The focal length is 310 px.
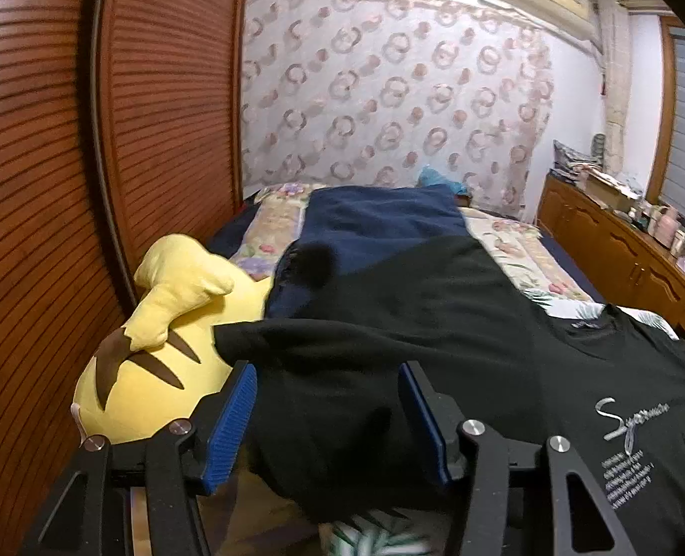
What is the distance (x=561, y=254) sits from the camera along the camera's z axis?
3.954ft

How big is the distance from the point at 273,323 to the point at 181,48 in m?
0.787

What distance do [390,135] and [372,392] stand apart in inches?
79.84

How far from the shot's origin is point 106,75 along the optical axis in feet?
1.063

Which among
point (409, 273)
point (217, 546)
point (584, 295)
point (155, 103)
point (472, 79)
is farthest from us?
point (472, 79)

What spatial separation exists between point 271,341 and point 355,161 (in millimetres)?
1986

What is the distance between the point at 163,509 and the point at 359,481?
95mm

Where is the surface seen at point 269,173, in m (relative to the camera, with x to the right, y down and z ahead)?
(-0.502, -0.731, 2.024)

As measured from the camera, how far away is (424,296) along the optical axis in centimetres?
18.6

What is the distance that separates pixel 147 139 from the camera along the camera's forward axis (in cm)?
51.7

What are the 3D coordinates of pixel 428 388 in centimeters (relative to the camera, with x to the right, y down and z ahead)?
(2.8, 3.5, 9.2)

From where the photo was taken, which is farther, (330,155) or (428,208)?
(330,155)

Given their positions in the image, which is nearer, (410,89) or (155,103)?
(155,103)

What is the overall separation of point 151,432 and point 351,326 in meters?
0.282

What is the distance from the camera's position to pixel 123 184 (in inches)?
18.43

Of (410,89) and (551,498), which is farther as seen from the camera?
(410,89)

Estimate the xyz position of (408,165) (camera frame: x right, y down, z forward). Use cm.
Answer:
(45.1, -76.5, 197.5)

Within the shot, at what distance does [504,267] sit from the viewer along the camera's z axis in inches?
39.76

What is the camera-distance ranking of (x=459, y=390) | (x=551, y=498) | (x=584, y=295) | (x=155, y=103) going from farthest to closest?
(x=584, y=295) > (x=155, y=103) > (x=459, y=390) > (x=551, y=498)

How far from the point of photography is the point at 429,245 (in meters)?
0.214

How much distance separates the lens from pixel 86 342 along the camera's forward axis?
428 millimetres

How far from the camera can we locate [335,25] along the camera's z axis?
4.806 feet

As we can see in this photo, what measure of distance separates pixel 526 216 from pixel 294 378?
2.503m
